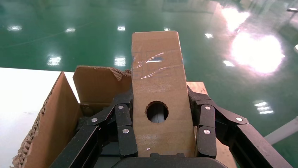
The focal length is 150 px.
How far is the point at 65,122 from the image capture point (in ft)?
1.287

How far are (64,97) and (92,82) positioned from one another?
0.259 feet

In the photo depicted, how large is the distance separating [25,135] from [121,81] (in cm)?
35.0

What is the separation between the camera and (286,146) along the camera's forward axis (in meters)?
1.167

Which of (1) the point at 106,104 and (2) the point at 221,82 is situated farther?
(2) the point at 221,82

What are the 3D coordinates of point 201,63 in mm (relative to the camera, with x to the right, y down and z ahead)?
(607, -264, 1789)

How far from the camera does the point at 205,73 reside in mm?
1694

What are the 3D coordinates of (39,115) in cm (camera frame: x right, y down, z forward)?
(-20.7, 5.6, 28.5)

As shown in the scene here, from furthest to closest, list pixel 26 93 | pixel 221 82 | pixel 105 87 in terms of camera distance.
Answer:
pixel 221 82
pixel 26 93
pixel 105 87

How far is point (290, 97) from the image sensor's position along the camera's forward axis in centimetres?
161.4

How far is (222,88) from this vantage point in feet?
5.129

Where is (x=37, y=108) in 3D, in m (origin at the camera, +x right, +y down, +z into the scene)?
(-0.389, 0.078, 0.527)

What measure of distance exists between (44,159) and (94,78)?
20.9 cm

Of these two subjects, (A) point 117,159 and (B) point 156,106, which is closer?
(B) point 156,106

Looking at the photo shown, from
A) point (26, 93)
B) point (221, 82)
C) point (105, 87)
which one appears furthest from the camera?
point (221, 82)

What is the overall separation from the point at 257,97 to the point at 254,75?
0.345 m

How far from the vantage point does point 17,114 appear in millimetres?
503

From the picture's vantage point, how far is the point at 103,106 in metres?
0.501

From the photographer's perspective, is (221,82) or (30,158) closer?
(30,158)

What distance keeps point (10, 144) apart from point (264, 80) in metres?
2.158

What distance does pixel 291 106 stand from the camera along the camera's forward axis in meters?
1.534

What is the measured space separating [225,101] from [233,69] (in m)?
0.545

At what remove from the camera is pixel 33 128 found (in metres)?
0.269
